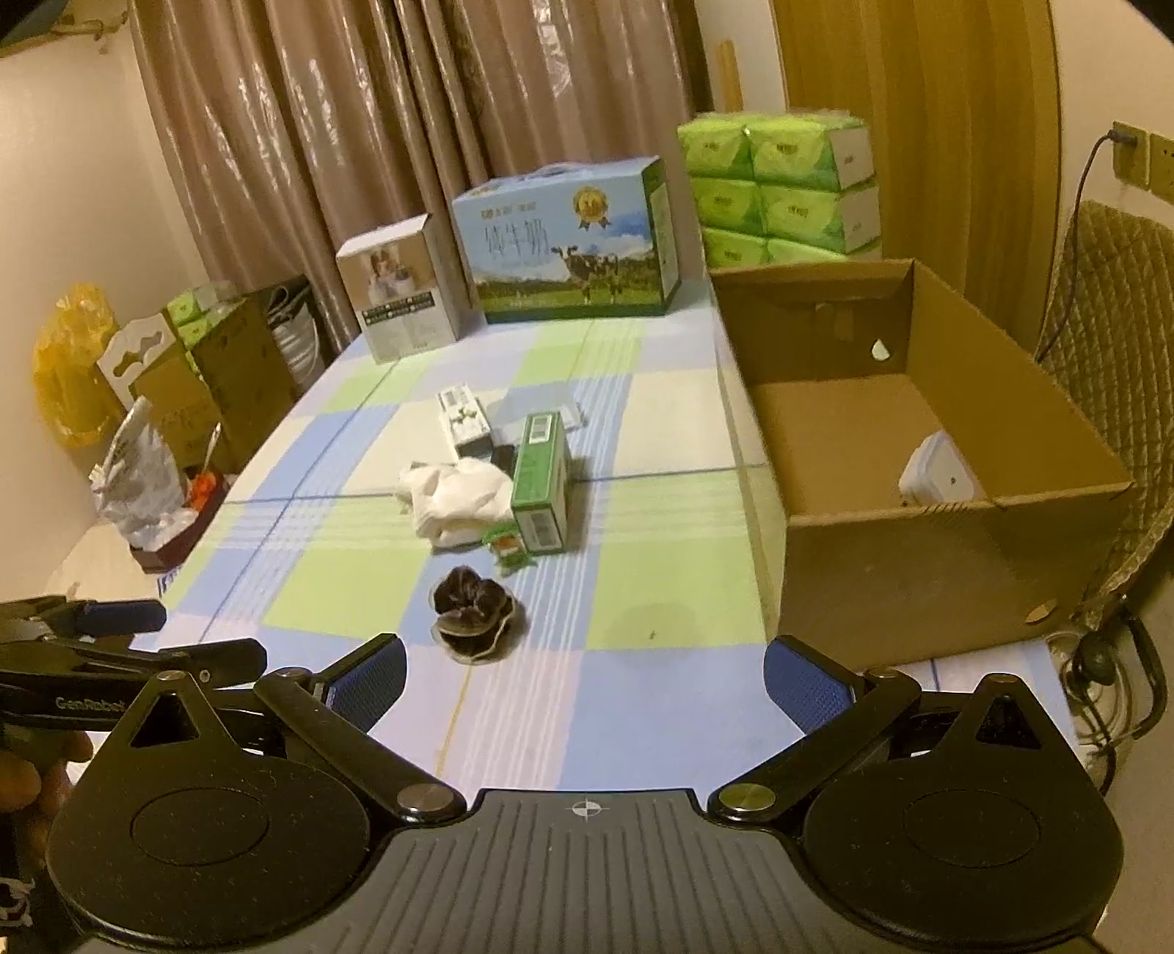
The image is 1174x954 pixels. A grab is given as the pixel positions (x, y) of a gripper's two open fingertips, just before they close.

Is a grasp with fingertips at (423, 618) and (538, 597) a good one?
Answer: Yes

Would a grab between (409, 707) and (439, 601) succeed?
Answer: No

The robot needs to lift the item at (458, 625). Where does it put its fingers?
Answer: [[427, 648], [528, 591]]

